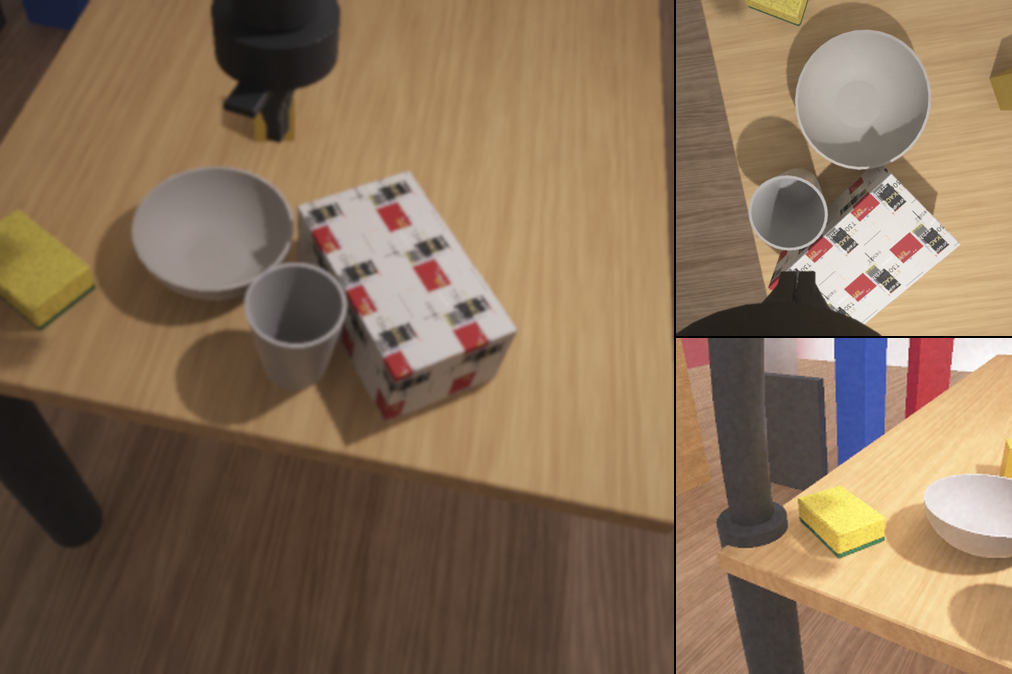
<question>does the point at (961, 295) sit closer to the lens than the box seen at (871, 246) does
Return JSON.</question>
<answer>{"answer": false}</answer>
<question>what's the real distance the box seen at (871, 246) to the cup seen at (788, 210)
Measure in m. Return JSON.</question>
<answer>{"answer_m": 0.121}</answer>
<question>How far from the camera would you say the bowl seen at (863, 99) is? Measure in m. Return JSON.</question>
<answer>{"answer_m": 0.345}</answer>
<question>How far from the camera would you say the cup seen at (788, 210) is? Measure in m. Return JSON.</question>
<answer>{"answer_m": 0.355}</answer>
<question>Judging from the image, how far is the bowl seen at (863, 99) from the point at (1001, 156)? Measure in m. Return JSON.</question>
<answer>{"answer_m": 0.202}</answer>
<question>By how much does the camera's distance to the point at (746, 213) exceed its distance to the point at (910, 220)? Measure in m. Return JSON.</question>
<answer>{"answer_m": 0.750}</answer>
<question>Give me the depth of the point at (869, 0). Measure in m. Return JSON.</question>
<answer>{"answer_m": 0.325}</answer>
